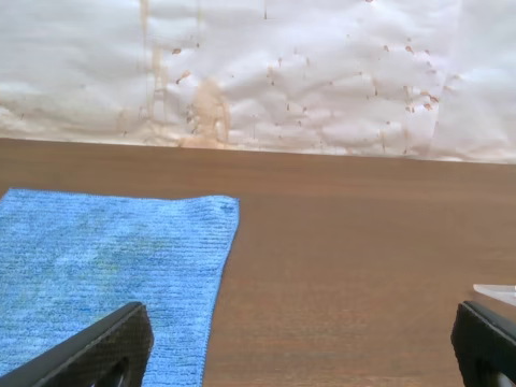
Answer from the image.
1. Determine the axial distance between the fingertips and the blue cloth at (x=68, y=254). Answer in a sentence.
That'd be 8.0 in.
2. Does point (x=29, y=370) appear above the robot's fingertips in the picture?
No.
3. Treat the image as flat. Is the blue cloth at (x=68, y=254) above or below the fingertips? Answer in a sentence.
In the image, the blue cloth at (x=68, y=254) is above the fingertips.
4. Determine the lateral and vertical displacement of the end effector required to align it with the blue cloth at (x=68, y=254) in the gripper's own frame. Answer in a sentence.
Move 9.7 in to the left and 5.5 in down.
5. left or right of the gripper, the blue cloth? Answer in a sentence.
That's left.
